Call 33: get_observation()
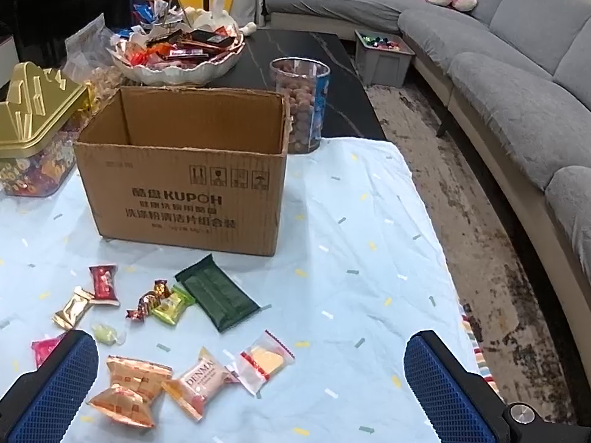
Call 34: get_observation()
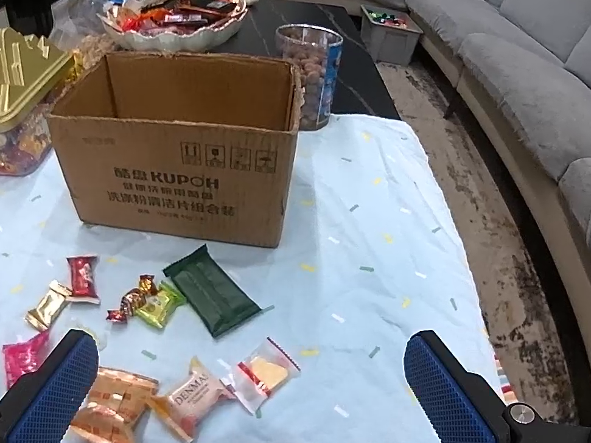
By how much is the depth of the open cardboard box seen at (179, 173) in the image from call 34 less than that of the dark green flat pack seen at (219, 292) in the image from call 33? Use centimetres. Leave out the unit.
7.8
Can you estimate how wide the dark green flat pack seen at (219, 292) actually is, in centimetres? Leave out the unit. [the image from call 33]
4.7
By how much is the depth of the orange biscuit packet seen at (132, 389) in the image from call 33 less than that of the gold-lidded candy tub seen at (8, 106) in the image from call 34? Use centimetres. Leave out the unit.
9.9
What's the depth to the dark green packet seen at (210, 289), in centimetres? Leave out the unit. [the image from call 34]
35.4
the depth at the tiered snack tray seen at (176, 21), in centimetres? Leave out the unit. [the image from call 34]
57.5
